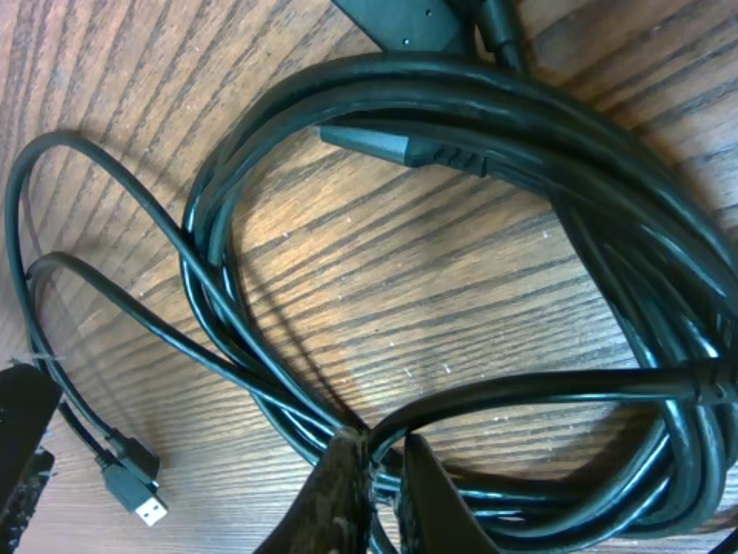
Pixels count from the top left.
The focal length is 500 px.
What planar move lines the claw up with the connector near [134, 493], no forward motion?
5.3 inches to the left and 5.6 inches down

How far forward along the approach axis does the connector near [134, 493] sit relative to the gripper's fingertips?
around 4.6 inches

